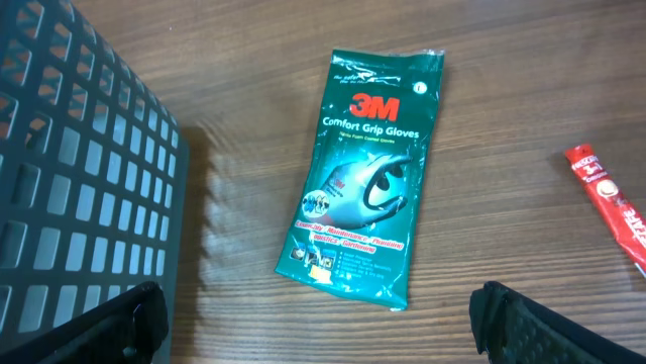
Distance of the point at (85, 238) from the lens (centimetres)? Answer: approx. 24.4 centimetres
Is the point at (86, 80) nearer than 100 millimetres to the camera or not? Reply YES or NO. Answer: NO
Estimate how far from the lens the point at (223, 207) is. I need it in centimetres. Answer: approx. 40.3 centimetres
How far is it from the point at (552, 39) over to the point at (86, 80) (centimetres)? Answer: approx. 49.3 centimetres
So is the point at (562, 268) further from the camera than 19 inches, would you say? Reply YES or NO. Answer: NO
